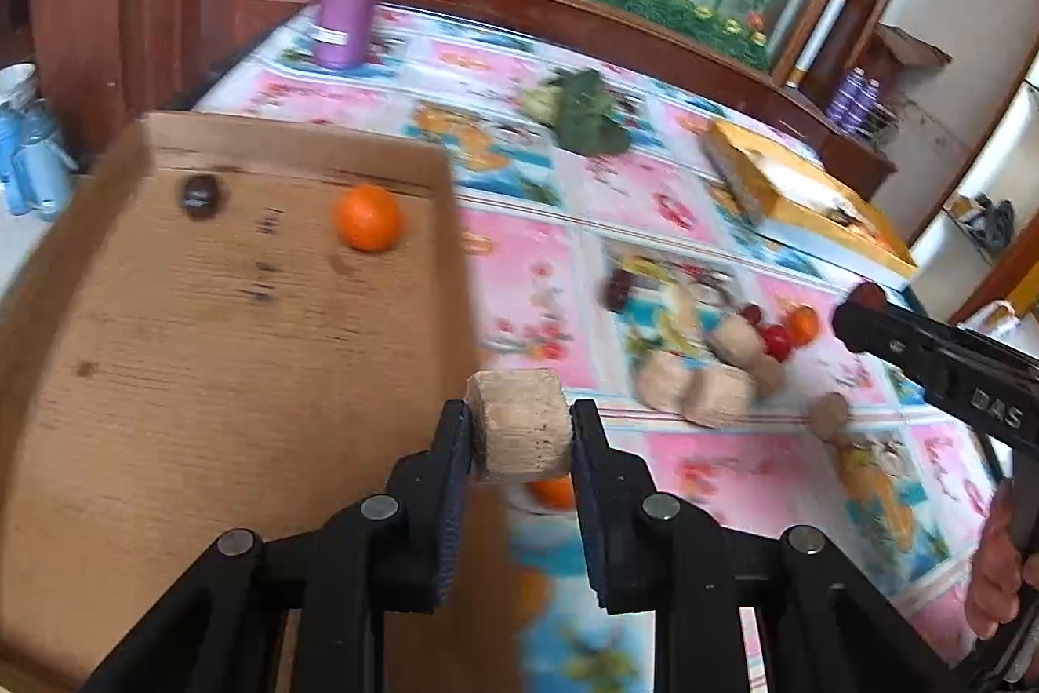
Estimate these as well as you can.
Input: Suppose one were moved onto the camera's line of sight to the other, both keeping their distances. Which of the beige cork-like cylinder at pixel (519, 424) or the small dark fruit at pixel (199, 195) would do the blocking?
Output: the beige cork-like cylinder
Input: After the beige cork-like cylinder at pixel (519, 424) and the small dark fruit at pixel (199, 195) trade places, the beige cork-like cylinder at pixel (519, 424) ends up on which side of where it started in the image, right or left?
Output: left
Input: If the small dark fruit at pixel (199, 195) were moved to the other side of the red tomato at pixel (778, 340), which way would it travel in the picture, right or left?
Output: right
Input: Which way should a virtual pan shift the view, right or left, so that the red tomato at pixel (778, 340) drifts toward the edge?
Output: left
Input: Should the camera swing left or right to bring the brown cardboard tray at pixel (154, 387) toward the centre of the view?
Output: left
